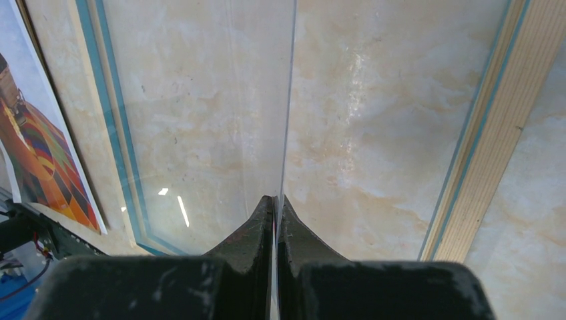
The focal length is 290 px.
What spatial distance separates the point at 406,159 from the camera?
17.1 cm

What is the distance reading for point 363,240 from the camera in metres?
0.209

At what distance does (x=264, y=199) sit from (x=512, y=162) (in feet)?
0.415

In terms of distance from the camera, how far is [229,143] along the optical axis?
0.787 ft

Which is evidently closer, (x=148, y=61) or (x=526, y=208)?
(x=526, y=208)

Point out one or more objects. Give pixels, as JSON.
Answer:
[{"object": "clear pane", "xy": [288, 100]}]

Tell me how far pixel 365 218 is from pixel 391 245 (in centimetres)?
2.5

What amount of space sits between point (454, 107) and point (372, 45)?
5.4 cm

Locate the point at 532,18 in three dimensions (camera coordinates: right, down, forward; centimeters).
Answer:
(10.6, -6.1, 12.2)

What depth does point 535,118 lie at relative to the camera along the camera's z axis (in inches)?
5.25

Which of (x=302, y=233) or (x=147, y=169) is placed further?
(x=147, y=169)

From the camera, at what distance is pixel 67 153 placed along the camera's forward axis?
39.8 centimetres

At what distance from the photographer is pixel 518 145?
0.141 m

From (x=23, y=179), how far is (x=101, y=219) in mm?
259

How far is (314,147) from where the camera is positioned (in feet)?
0.656

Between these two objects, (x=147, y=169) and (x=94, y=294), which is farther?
(x=147, y=169)

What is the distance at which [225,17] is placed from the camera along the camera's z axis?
0.197m

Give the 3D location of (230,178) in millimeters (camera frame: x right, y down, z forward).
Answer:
(-47, 15, 256)
